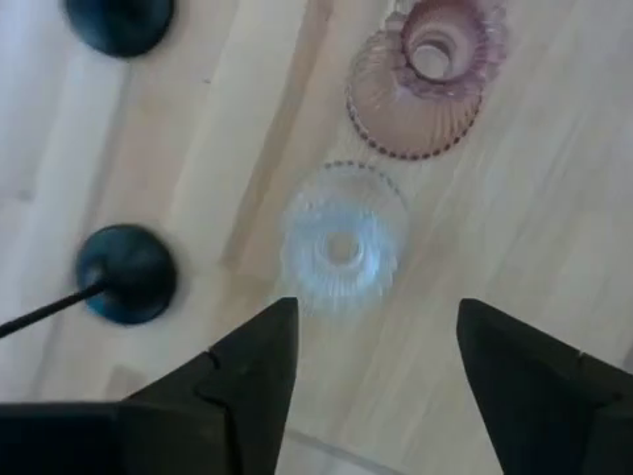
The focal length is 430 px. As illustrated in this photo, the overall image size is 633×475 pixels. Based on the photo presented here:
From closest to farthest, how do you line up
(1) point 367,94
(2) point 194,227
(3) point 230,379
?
1. (3) point 230,379
2. (1) point 367,94
3. (2) point 194,227

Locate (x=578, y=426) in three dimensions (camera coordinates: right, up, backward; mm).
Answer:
(38, -27, -59)

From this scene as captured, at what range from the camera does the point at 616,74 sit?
8.19 inches

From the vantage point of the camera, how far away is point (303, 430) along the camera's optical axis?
24.9cm

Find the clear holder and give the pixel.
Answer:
(340, 244)

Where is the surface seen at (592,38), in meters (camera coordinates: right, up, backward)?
(0.140, 0.101, -0.207)

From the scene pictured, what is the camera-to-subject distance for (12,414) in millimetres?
36

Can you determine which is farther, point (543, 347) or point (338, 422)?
point (338, 422)

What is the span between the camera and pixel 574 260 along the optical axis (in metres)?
0.222

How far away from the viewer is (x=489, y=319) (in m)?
0.088

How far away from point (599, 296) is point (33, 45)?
1.215 ft

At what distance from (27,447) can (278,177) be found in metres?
0.244

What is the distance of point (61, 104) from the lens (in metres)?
0.282

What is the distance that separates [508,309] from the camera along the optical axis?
0.229 meters

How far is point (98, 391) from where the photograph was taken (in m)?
0.308

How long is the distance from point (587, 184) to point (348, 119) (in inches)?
5.16

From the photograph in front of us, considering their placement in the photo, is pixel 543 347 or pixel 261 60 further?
pixel 261 60

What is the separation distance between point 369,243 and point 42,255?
0.224 m
